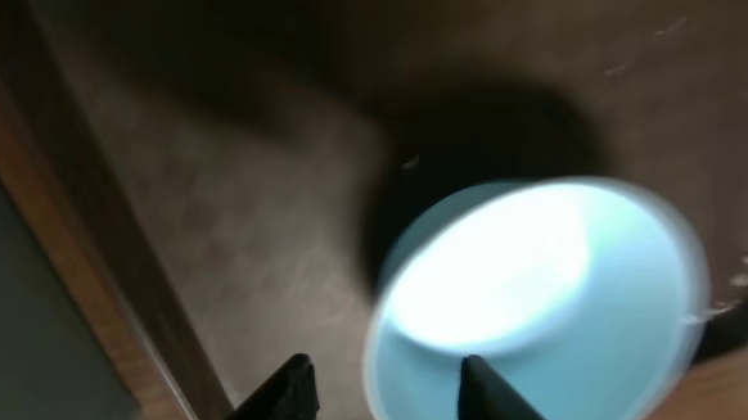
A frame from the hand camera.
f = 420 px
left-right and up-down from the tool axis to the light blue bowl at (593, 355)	9.0 cm to the right; 5.1 cm down.
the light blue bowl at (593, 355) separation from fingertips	12.1 cm.
